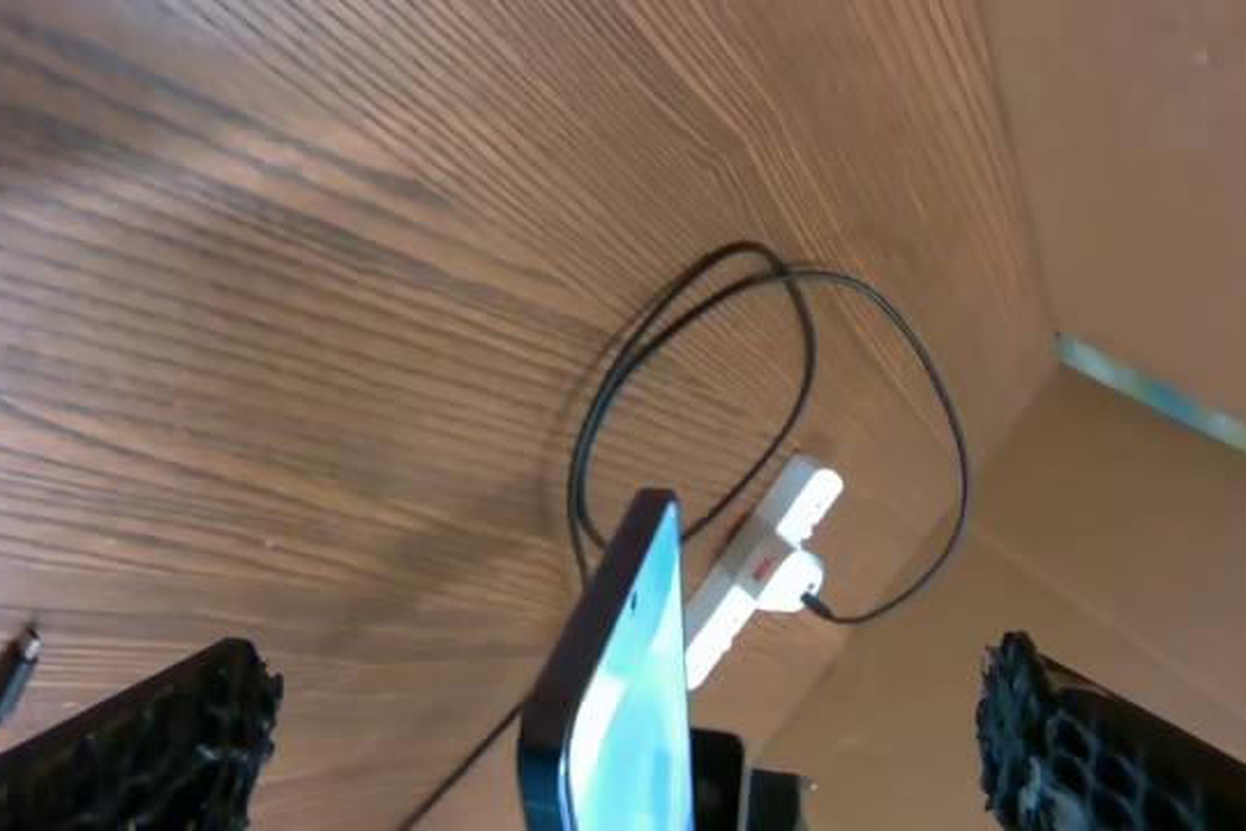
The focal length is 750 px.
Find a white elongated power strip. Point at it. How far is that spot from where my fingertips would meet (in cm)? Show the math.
Where the fingertips would meet: pixel (629, 682), depth ≈ 9.5 cm
White elongated power strip: pixel (764, 573), depth ≈ 51.8 cm
Ahead = object depth - fingertip depth = 51.8 - 9.5 = 42.3 cm
Right of the fingertips ≈ 8.9 cm
Down from the fingertips ≈ 7.5 cm
Straight-line distance = sqrt(ahead^2 + right^2 + down^2) = sqrt(42.3^2 + 8.9^2 + 7.5^2) = 43.9 cm
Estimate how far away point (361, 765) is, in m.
0.414
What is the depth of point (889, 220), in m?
0.465
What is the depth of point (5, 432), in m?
0.221
